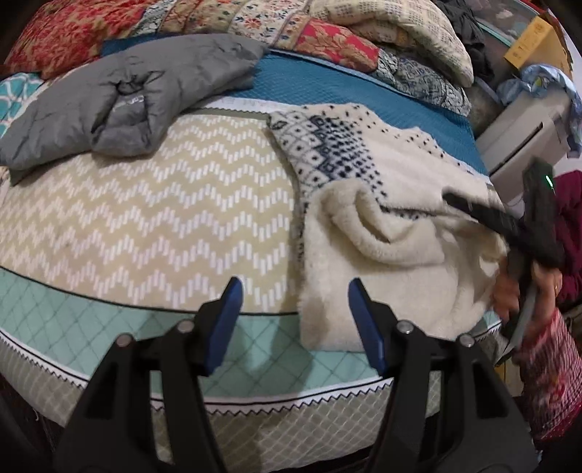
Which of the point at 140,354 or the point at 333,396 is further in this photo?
the point at 333,396

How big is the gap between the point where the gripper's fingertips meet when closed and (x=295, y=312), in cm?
7.4

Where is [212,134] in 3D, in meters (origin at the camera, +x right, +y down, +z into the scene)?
(-0.108, -0.134, 0.270)

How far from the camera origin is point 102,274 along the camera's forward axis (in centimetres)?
15.5

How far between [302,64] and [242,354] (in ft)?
1.985

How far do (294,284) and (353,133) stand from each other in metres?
0.225

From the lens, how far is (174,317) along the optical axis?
16.4 centimetres

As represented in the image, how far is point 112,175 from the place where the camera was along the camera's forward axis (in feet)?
0.654

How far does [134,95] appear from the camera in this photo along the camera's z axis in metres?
0.203

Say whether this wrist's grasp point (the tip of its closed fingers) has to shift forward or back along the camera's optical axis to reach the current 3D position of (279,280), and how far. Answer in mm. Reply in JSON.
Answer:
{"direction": "forward", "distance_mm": 74}

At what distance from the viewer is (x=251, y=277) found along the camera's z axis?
0.199m

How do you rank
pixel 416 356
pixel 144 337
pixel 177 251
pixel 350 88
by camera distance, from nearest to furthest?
pixel 416 356, pixel 144 337, pixel 177 251, pixel 350 88

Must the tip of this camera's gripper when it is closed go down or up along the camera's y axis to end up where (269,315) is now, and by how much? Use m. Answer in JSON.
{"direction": "down", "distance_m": 0.037}

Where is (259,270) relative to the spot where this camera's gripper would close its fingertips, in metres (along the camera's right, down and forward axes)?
(-0.031, 0.000, 0.074)

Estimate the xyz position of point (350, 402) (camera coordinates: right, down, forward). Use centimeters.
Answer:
(5.3, 15.8, 16.0)

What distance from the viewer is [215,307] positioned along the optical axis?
0.089 meters

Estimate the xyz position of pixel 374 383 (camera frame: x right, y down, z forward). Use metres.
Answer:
(0.079, 0.148, 0.173)

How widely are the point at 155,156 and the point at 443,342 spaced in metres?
0.315

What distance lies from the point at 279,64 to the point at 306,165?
0.373m

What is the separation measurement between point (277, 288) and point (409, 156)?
0.933 ft

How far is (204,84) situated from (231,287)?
1.022 feet

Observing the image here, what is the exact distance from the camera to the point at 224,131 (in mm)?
277

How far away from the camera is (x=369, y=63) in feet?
1.566

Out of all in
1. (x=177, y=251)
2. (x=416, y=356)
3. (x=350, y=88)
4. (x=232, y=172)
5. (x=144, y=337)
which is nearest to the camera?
(x=416, y=356)

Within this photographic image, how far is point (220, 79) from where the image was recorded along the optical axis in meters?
0.277

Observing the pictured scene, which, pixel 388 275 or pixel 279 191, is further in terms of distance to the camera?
pixel 279 191

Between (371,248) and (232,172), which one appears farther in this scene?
(232,172)
